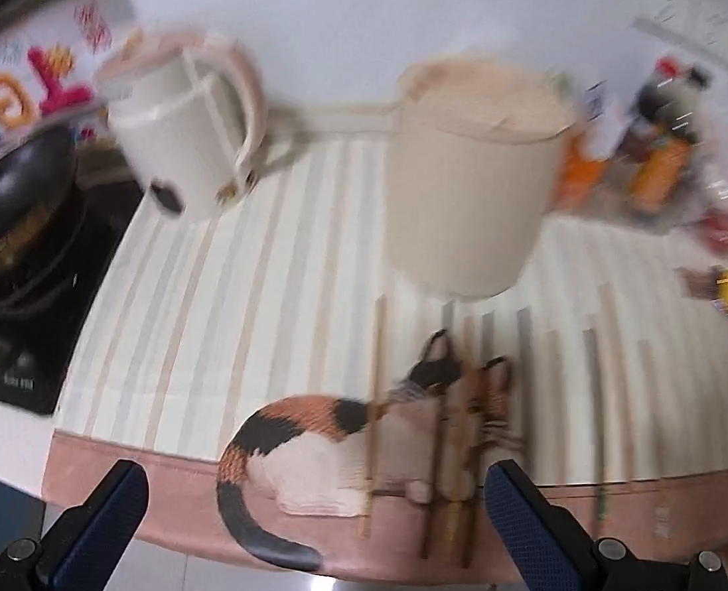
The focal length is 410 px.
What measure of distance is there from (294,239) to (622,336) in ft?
1.373

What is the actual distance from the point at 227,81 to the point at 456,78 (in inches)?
9.96

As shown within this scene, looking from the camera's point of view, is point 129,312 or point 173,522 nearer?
point 173,522

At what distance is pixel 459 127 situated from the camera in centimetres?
27.3

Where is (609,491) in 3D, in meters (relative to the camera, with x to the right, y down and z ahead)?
(0.255, 0.185, 0.320)

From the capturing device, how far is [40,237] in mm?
379

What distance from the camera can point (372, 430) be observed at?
0.363 metres

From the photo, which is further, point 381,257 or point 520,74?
point 381,257

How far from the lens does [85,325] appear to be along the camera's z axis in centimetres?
43.4

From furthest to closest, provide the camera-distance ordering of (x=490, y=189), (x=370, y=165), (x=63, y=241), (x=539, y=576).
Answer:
(x=370, y=165) → (x=63, y=241) → (x=490, y=189) → (x=539, y=576)

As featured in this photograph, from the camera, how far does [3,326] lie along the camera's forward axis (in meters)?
0.429

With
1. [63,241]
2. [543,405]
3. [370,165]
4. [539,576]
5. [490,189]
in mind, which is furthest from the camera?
[370,165]

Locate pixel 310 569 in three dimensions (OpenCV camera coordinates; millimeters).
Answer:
(-42, 239, 295)

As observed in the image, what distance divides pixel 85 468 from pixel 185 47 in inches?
18.52

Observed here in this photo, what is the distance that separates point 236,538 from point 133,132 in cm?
44.5

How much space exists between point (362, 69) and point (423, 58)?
8.8 centimetres

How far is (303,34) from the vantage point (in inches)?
18.22

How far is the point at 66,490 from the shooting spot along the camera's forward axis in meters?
0.317

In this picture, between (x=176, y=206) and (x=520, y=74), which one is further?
(x=176, y=206)

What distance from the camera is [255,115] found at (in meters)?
0.417

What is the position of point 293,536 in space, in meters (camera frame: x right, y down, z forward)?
(-0.058, 0.211, 0.308)

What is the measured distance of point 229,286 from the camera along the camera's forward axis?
457 mm

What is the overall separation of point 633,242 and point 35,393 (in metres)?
0.836
